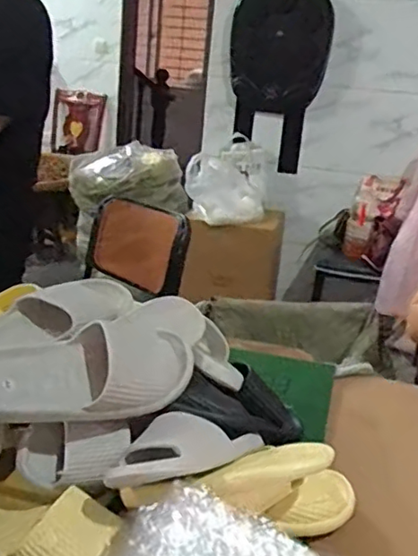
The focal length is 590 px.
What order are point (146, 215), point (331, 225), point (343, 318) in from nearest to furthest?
point (343, 318)
point (146, 215)
point (331, 225)

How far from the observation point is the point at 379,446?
0.911 meters

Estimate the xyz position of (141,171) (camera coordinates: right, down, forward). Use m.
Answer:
(-0.297, -0.468, 2.550)

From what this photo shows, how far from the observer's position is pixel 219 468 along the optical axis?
693 millimetres

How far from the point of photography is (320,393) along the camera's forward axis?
1.062 m

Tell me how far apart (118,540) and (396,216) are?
198.7 cm

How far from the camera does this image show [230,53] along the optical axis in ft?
8.268

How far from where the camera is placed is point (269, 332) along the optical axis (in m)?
1.355

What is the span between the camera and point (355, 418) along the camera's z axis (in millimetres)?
975

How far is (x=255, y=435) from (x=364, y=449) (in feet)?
0.675

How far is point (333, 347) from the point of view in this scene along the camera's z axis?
53.46 inches

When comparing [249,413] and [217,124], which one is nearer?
[249,413]

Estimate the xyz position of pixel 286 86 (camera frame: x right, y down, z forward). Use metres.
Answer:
(0.342, -0.846, 2.559)

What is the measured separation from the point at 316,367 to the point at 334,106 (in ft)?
5.486

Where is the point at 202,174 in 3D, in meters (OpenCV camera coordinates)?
(-0.028, -0.434, 2.431)

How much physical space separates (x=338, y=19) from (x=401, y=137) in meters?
0.559

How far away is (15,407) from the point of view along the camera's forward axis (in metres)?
0.658

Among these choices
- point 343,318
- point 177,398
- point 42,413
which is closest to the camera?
point 42,413

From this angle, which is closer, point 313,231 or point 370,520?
point 370,520

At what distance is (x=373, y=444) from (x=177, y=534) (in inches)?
16.74

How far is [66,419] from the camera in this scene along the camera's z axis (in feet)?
2.227

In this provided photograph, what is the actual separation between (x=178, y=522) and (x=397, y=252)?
74.67 inches
